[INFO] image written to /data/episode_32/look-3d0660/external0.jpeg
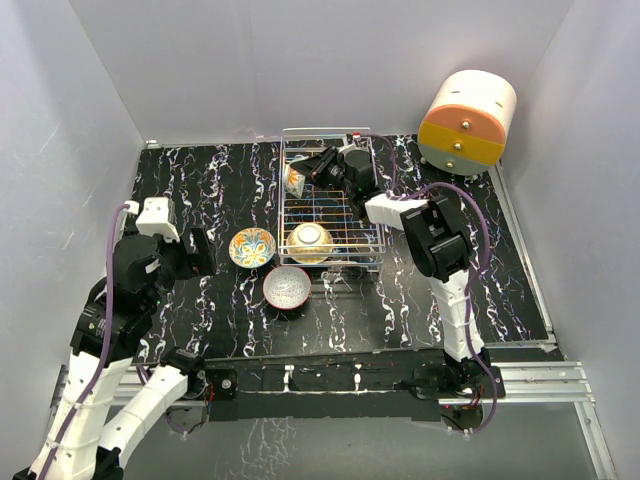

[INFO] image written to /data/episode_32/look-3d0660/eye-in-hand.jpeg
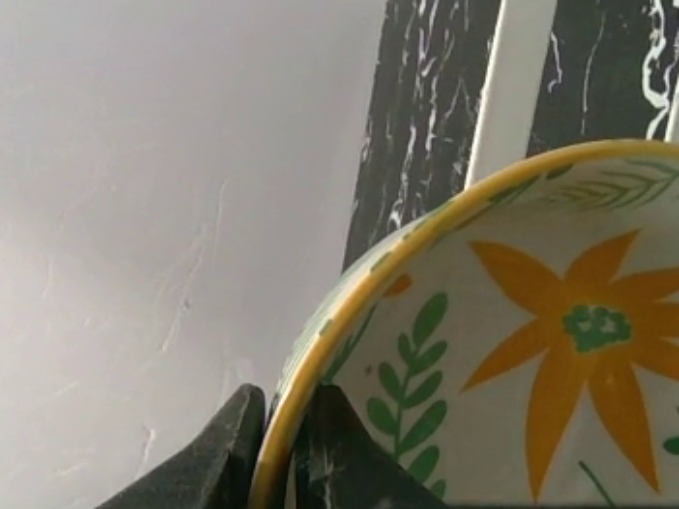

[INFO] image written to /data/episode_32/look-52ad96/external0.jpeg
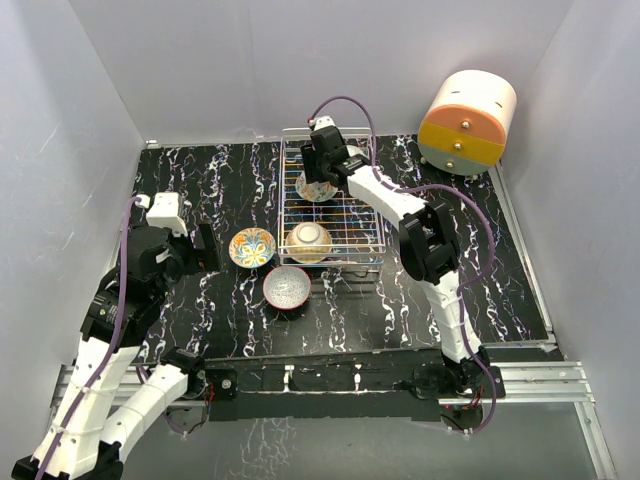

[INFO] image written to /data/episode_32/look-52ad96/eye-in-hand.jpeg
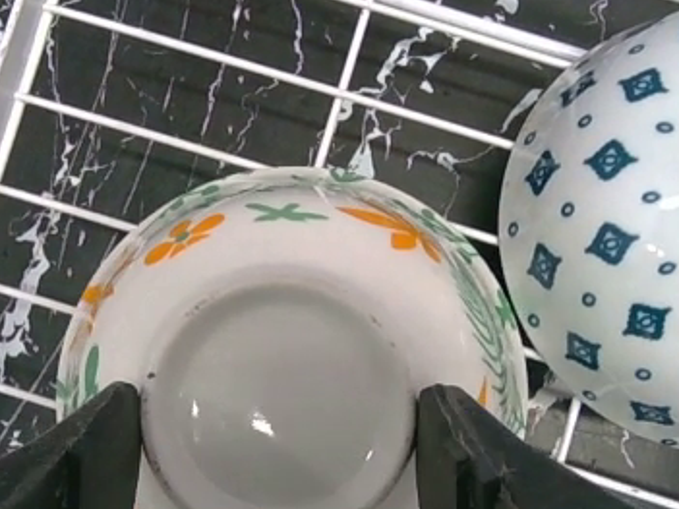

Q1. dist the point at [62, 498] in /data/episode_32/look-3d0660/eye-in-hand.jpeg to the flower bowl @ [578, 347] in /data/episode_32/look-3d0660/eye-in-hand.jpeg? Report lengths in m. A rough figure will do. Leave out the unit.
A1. 0.60

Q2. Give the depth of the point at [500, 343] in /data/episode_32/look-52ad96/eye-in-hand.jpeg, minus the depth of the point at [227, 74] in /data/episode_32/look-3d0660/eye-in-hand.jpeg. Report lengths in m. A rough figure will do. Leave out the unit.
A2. -0.48

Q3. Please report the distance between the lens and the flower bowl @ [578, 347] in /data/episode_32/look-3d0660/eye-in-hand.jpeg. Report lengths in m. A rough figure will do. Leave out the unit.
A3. 0.18

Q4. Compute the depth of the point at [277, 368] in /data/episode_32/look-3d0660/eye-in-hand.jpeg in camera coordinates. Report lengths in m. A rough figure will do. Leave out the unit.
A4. 0.70

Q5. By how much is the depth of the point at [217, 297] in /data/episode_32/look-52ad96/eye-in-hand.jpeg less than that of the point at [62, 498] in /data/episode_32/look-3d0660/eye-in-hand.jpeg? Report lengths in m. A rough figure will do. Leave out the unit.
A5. 0.52

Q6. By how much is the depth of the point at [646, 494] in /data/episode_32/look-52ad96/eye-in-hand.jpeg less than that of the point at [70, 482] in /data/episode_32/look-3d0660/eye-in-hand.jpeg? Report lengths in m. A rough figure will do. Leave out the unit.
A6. 0.43

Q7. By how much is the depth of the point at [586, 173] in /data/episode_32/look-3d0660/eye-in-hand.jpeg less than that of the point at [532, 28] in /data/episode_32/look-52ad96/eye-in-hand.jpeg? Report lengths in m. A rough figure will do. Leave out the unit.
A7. 0.10

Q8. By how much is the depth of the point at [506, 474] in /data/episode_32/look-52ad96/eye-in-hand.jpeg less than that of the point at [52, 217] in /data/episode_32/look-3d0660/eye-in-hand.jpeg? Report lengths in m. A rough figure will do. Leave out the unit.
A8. 0.54

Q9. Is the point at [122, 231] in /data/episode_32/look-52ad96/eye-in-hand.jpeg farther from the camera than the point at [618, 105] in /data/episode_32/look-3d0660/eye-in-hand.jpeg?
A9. Nope

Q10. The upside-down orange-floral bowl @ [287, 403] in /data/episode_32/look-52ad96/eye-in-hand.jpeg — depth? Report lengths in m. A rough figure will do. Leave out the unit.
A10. 0.14

